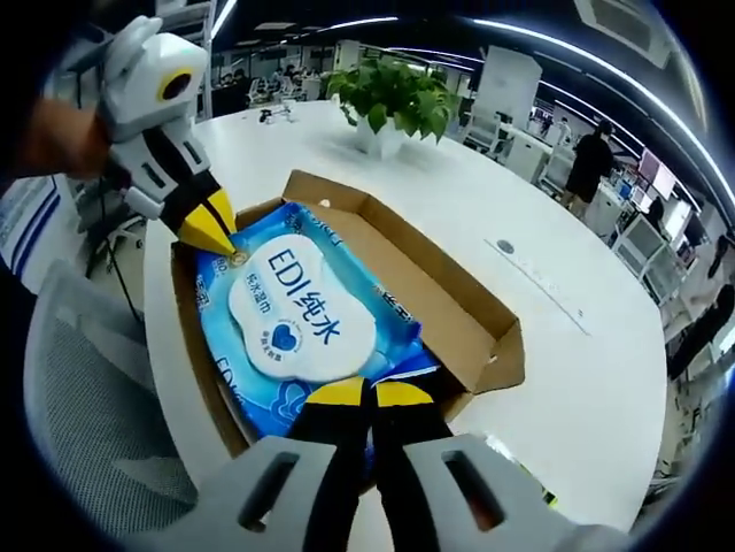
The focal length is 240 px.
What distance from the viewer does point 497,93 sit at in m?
3.567

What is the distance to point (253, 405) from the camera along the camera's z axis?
0.103m

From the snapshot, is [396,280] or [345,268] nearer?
[345,268]

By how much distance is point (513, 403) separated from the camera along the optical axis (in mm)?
220

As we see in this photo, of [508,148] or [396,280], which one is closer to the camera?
[396,280]

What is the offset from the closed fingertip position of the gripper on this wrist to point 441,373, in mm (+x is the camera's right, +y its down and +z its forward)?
(43, 20, 36)

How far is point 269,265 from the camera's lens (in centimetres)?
15.6

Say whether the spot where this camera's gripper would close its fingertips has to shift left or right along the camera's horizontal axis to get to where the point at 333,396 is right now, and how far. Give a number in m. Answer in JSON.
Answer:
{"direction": "left", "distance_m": 0.026}

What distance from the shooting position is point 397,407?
0.081 m

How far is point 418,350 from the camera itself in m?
0.119

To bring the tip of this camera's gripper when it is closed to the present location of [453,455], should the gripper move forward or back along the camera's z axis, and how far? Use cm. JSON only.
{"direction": "back", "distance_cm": 7.7}

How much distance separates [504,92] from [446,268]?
564.8 cm

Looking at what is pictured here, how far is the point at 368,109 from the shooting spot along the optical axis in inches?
20.33

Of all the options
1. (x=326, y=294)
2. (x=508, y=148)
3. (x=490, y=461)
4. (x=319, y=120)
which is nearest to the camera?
(x=490, y=461)

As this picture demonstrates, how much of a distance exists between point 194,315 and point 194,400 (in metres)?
0.095

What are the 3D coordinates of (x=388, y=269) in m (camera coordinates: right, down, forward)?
(0.022, -0.003, 0.267)

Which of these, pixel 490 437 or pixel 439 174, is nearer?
pixel 490 437

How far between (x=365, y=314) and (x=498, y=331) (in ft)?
0.713

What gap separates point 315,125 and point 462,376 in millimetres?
1032

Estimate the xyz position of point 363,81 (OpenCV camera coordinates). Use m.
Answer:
(-0.012, -0.462, 0.453)

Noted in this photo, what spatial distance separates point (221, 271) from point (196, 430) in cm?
17.5

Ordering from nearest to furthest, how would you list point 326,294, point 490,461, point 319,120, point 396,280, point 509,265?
point 490,461 < point 326,294 < point 396,280 < point 509,265 < point 319,120

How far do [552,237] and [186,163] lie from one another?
729 mm

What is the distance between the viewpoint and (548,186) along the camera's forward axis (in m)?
2.226

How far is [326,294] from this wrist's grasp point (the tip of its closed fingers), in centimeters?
5.7

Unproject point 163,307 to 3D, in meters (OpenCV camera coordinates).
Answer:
(-0.285, 0.049, 0.244)

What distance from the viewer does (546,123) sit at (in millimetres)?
3372
